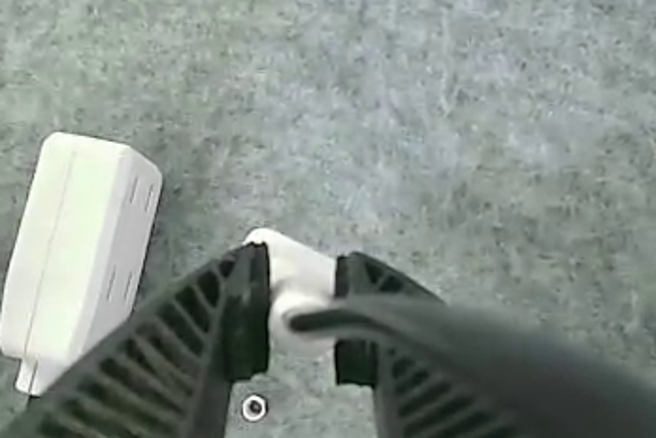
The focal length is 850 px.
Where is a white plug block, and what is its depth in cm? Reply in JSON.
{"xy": [80, 238], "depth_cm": 19.3}
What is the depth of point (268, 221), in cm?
21.5
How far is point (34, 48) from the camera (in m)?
0.234
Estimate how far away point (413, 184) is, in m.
0.215
